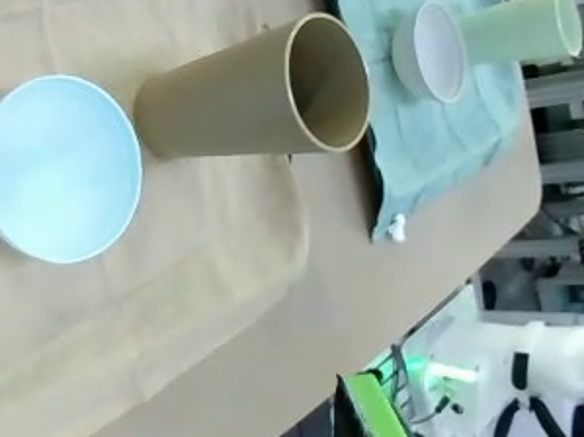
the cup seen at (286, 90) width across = 7.2 cm
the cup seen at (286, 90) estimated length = 16.3 cm
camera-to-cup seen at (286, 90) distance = 40.4 cm
